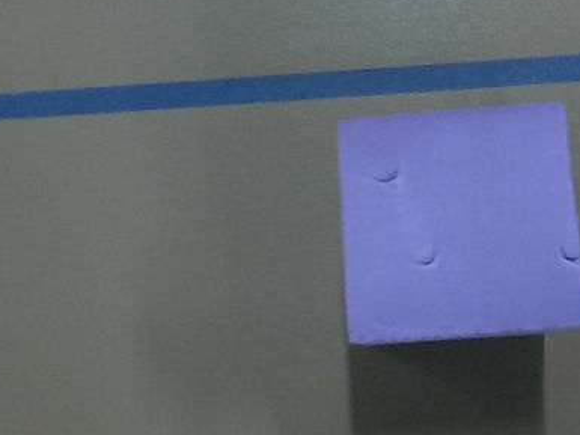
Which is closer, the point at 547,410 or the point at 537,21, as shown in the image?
the point at 547,410

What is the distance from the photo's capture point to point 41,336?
0.799 feet

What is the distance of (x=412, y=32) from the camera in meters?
0.24

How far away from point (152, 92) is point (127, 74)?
1.2 cm

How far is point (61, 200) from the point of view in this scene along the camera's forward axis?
0.25 metres

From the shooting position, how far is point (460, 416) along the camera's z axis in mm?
216

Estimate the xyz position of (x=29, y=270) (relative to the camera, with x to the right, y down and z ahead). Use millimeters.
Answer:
(-89, 18, 249)

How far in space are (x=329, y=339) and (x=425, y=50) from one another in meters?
0.11

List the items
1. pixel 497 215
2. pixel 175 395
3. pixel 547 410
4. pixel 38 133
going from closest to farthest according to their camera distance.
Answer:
1. pixel 497 215
2. pixel 547 410
3. pixel 175 395
4. pixel 38 133

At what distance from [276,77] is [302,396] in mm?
110

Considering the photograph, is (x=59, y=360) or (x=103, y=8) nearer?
(x=59, y=360)

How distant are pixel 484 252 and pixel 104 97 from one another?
0.508 feet

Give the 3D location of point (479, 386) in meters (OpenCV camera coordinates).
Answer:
(0.061, 0.054, 0.216)

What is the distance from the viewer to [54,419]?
0.24m

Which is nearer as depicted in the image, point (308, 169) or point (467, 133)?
point (467, 133)

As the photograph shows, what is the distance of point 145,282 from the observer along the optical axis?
0.791ft

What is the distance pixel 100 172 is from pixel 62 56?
0.154 ft

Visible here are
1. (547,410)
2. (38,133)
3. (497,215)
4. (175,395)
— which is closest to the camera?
(497,215)

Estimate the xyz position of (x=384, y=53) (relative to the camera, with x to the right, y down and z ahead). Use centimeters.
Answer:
(3.3, -5.8, 24.4)

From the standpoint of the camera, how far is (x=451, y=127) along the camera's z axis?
0.564 feet

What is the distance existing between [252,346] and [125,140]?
86 mm

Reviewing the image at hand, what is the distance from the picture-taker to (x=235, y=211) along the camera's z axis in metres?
0.24

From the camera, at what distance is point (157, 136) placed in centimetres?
25.1
